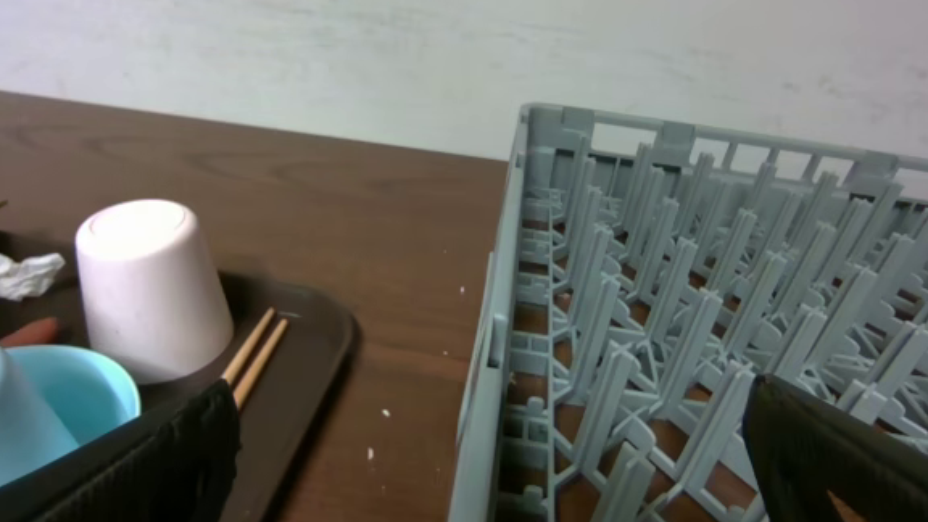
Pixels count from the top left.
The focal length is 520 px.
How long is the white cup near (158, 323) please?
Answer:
4.0 in
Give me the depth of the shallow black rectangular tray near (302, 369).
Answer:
12.2 in
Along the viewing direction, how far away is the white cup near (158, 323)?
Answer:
10.8 in
